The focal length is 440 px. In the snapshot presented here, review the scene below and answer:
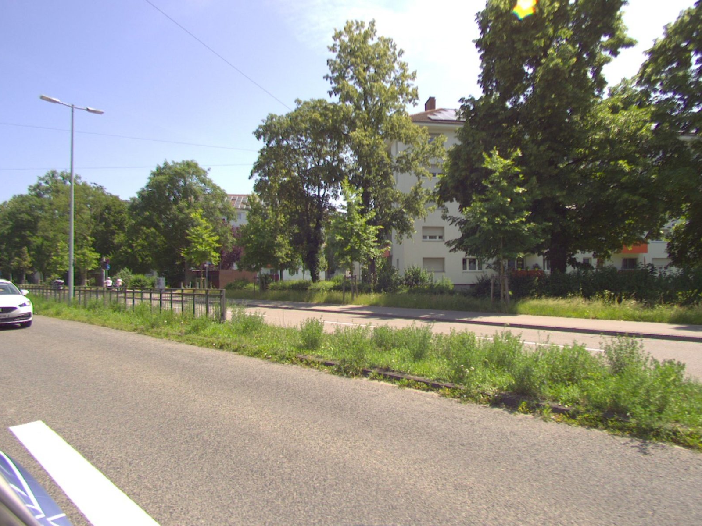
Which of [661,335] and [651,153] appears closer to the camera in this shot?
[661,335]

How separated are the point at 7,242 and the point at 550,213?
90405mm

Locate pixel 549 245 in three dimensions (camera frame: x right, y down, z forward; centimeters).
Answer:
(1005, -85, 2176)

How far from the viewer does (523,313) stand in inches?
606

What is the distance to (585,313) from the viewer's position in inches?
553

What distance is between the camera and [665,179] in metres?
16.8

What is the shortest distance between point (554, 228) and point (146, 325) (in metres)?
16.0

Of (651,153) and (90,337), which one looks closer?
(90,337)

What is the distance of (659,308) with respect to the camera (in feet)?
43.3

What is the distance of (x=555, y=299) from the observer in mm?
18491

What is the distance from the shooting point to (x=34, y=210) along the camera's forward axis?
8104 cm

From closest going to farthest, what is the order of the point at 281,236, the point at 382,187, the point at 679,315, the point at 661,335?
the point at 661,335 < the point at 679,315 < the point at 382,187 < the point at 281,236

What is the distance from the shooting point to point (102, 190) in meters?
66.1

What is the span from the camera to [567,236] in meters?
21.1

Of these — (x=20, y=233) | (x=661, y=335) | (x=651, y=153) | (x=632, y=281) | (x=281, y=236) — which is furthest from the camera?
(x=20, y=233)

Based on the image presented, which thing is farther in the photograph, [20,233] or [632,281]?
[20,233]

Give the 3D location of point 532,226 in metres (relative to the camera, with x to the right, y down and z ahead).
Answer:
(6.79, -1.31, 16.12)

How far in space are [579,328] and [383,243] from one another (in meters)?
16.8

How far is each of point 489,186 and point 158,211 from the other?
38.9m

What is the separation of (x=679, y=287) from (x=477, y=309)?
7.26 m

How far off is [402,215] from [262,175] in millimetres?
12263

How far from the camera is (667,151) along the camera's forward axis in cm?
1744

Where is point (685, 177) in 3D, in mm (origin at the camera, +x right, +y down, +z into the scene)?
(12677, -3169, 16120)
